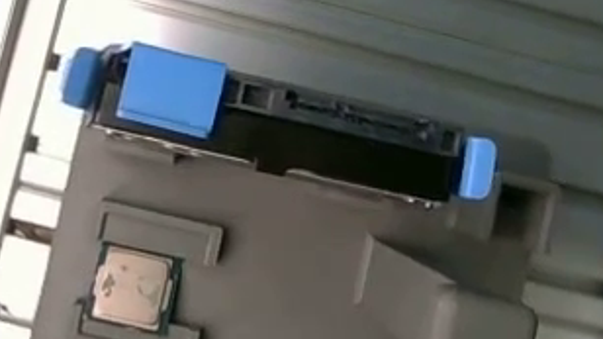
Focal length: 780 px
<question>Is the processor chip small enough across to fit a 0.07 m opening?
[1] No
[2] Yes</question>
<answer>2</answer>
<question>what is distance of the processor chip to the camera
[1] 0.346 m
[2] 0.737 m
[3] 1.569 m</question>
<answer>1</answer>
